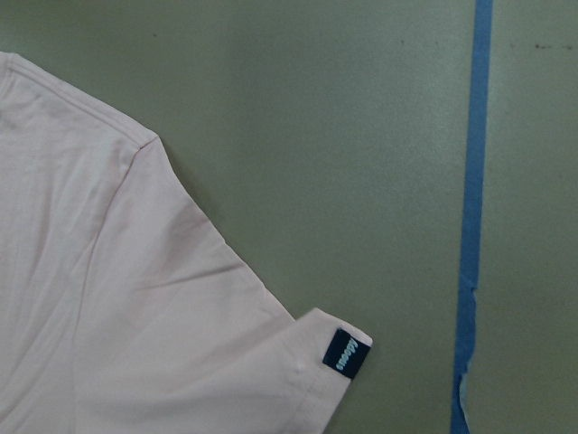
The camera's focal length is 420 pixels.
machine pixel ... machine not found
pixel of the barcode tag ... barcode tag not visible
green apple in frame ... no
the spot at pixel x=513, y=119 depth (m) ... 0.243
